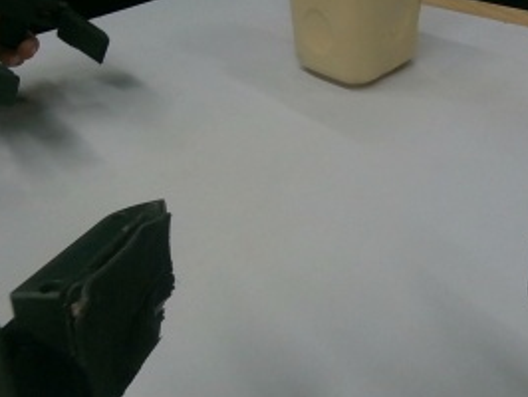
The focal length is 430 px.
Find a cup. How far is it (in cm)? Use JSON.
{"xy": [354, 14], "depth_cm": 29.5}
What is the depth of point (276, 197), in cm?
25.0
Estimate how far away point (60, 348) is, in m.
0.061
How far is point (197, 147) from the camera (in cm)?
29.5
